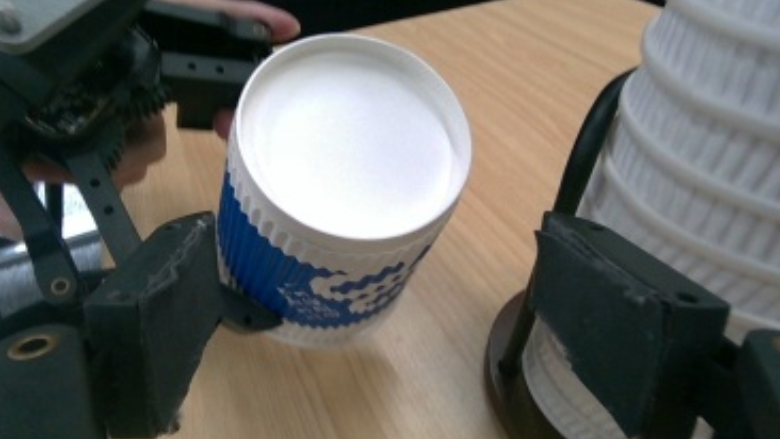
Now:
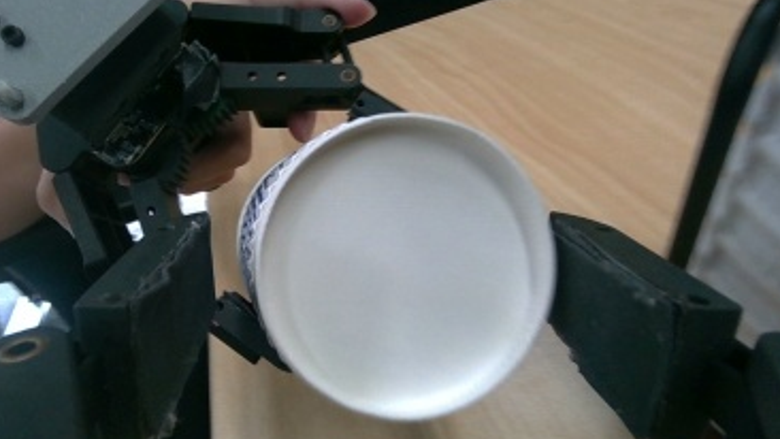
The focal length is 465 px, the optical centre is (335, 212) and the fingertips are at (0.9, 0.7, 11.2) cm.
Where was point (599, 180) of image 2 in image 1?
[477, 208]
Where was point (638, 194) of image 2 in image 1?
[507, 223]
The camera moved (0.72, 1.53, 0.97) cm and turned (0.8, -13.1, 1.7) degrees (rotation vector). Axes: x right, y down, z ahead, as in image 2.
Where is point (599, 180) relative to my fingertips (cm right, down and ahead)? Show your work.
Same point in image 1: (477, 208)
Lens distortion: small
Without the rotation = (477, 208) rotated by (-0.8, 13.1, -1.7) degrees = (604, 208)
Shift in y = 208 - 180 = 28 px
Pixels from centre = 208 - 212 = -4 px
Depth = (focal length · move down - pixels from centre · move ahead) / shift = (465 · 1.53 - (-4) · 0.97) / 28 = (711.45 - (-3.88)) / 28 = 715.33 / 28 = 25.5 cm
Right of the camera = (x - centre x) · depth / focal length = (599 - 335) · 25.5 / 465 = 14.5 cm
Down from the camera = (y - centre y) · depth / focal length = (180 - 212) · 25.5 / 465 = -1.8 cm
Offset = (right, down, depth) - fingertips = (14.5, -1.8, 25.5) - (0.9, 0.7, 11.2) = (13.6, -2.5, 14.3) cm
Would closing now pinch that exact spot? no
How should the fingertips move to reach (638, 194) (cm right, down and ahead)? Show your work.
Same point in image 1: (507, 223)
Lens distortion: small
Without the rotation = (507, 223) rotated by (-0.8, 13.1, -1.7) degrees = (642, 224)
Shift in y = 224 - 194 = 30 px
Pixels from centre = 224 - 212 = 12 px
Depth = (focal length · move down - pixels from centre · move ahead) / shift = (465 · 1.53 - 12 · 0.97) / 30 = (711.45 - 11.64) / 30 = 699.81 / 30 = 23.3 cm
Right of the camera = (x - centre x) · depth / focal length = (638 - 335) · 23.3 / 465 = 15.2 cm
Down from the camera = (y - centre y) · depth / focal length = (194 - 212) · 23.3 / 465 = -0.9 cm
Offset = (right, down, depth) - fingertips = (15.2, -0.9, 23.3) - (0.9, 0.7, 11.2) = (14.3, -1.6, 12.1) cm
Would closing now pinch that exact spot? no
